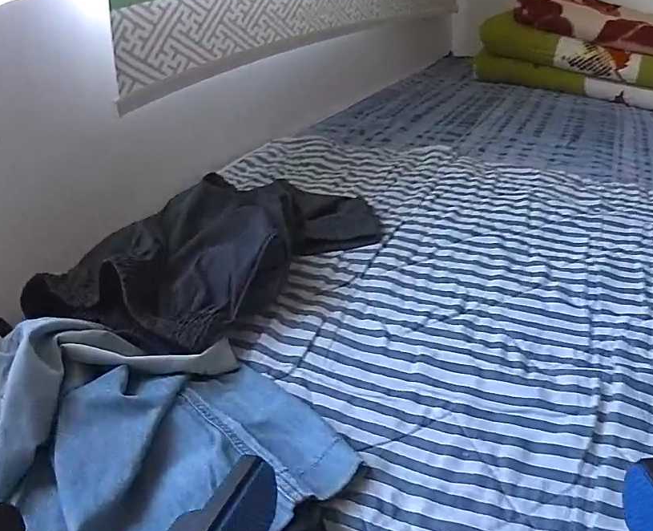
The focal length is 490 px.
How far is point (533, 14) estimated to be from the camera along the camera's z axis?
1.16 metres

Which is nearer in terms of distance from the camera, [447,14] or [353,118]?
[353,118]

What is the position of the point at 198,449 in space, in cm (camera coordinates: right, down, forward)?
(-10.2, 13.3, 34.8)

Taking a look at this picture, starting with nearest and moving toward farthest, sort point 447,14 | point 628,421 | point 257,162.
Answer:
point 628,421, point 257,162, point 447,14

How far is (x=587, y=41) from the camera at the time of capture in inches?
43.80

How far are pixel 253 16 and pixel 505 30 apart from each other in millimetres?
772

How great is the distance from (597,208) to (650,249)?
12.9cm

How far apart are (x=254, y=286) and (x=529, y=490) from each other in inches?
13.28

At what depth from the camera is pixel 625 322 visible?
427mm

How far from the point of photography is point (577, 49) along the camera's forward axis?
1126mm

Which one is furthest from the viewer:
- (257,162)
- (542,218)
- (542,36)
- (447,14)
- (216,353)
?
(447,14)

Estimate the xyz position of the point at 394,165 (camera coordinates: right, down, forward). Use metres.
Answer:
(0.111, -0.171, 0.832)

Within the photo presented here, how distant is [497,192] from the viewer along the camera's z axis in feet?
2.30

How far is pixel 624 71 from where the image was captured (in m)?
1.07

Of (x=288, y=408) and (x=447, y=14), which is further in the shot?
(x=447, y=14)

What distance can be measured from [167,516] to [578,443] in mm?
310

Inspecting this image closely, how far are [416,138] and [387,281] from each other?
49.4 cm

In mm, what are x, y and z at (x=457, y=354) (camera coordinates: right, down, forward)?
(117, 80, 431)

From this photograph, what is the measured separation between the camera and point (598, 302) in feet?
1.51

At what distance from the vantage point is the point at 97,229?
71.7 centimetres

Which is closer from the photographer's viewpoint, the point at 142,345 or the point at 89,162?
the point at 142,345

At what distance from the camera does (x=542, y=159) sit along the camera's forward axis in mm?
815

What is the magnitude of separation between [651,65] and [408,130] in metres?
0.71
